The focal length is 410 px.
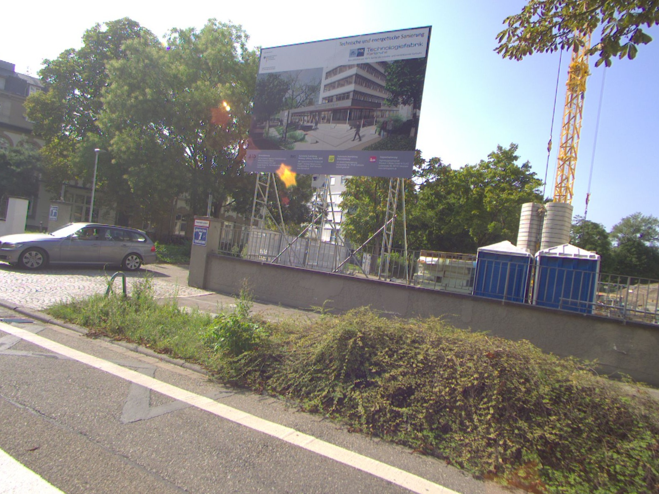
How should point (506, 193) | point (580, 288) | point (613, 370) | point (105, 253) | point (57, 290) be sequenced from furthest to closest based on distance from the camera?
1. point (506, 193)
2. point (105, 253)
3. point (57, 290)
4. point (580, 288)
5. point (613, 370)

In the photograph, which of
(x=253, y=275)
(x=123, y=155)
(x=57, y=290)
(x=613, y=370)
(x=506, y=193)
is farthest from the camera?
(x=506, y=193)

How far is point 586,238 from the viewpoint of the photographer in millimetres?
72106

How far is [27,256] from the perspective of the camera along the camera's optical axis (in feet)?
37.2

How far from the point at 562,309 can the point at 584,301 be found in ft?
1.29

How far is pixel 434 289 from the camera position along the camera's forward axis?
858cm

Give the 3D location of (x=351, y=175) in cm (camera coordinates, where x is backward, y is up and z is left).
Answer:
(-1027, 173, -55)

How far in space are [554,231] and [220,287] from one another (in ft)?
76.3

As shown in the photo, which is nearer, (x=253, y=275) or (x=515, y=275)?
(x=515, y=275)

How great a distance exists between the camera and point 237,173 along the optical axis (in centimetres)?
2332

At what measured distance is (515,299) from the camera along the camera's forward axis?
8.90 meters

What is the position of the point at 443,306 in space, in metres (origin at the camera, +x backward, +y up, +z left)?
(-8.47, -1.21, -2.37)

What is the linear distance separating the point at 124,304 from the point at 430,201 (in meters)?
41.6

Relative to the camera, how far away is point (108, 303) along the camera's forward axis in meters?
6.90

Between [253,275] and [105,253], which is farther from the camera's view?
[105,253]

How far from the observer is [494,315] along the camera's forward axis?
8.02m

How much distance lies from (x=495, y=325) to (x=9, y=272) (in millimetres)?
11897

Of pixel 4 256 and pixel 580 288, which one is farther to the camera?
pixel 4 256

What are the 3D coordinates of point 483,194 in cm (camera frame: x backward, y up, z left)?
(-3172, 388, -1191)

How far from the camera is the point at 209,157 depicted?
959 inches

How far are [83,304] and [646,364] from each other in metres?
9.73

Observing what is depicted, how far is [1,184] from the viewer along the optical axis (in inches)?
1065

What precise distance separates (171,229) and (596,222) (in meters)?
71.4
